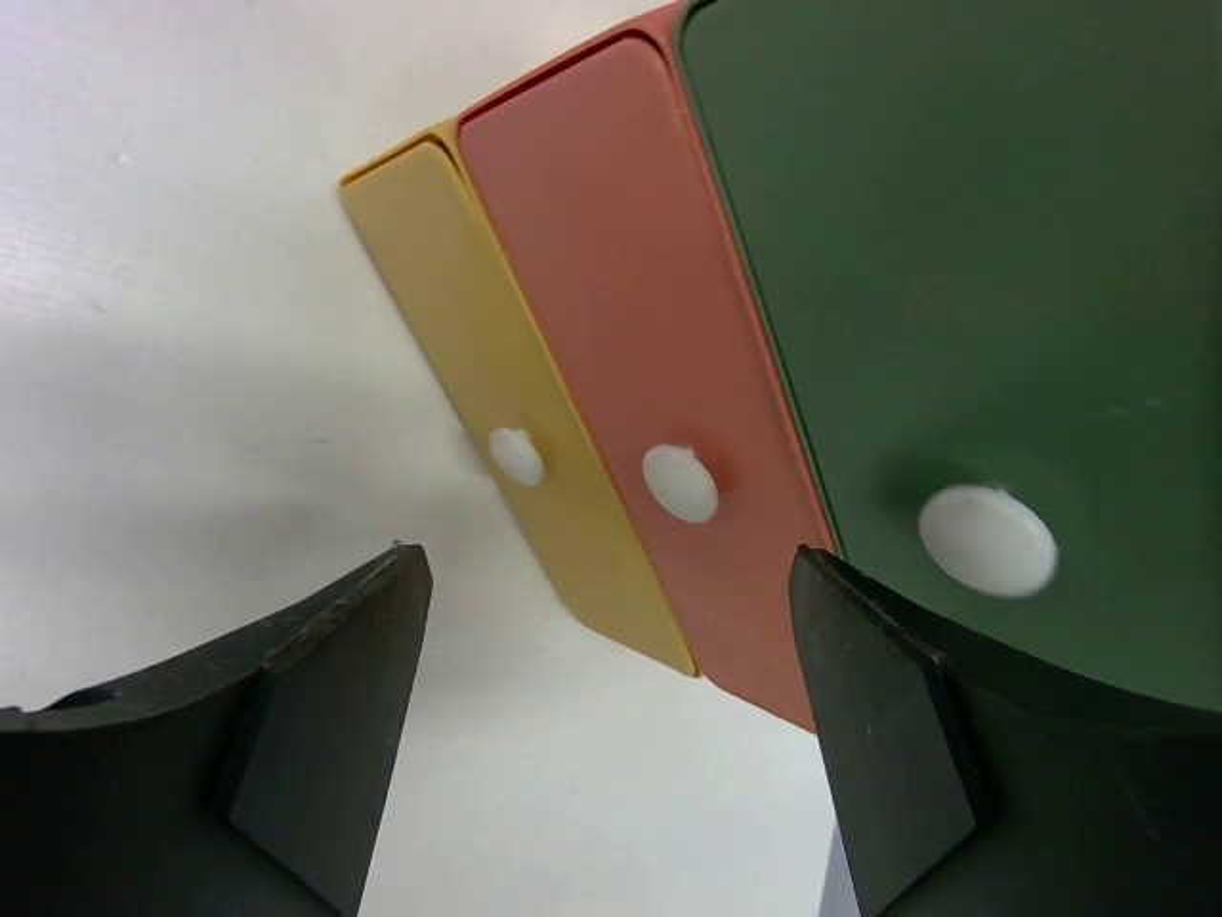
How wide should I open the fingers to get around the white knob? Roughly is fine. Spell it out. twenty-one millimetres
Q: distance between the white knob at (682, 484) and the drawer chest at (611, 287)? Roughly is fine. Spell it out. forty-eight millimetres
